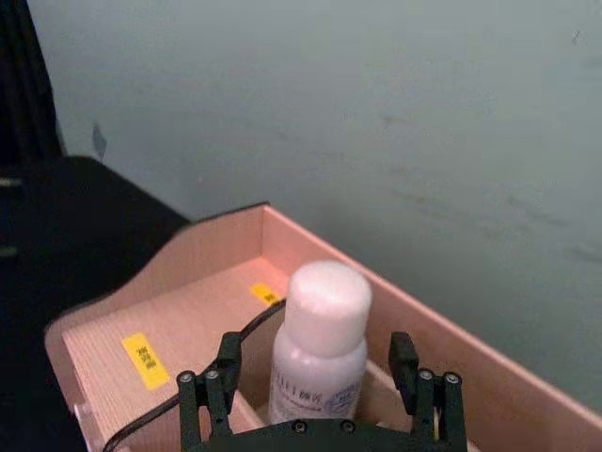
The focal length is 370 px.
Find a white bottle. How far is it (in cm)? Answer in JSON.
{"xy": [321, 352], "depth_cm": 15.2}
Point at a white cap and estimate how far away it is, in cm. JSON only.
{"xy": [329, 298], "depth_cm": 14.5}
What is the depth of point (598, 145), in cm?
21.9
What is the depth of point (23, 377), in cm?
31.7
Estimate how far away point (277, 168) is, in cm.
41.2
